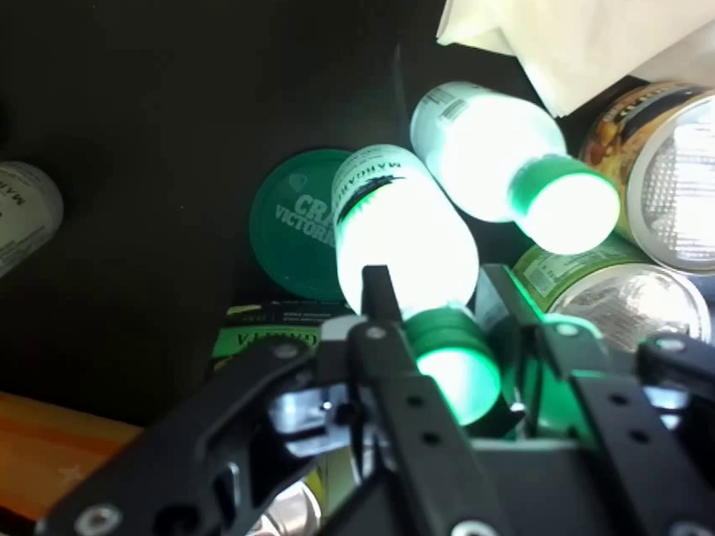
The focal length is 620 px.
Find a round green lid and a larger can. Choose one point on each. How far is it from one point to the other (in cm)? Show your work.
Round green lid: at (291, 224), depth ≈ 34.2 cm
Larger can: at (704, 152), depth ≈ 27.9 cm
Gap across the image ≈ 19.2 cm
Depth gap = 34.2 − 27.9 = 6.3 cm
Total distance = √(gap across the image² + depth gap²) = √(19.2² + 6.3²) = 20.2 cm
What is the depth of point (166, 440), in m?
0.095
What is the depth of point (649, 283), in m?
0.301
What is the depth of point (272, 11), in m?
0.312
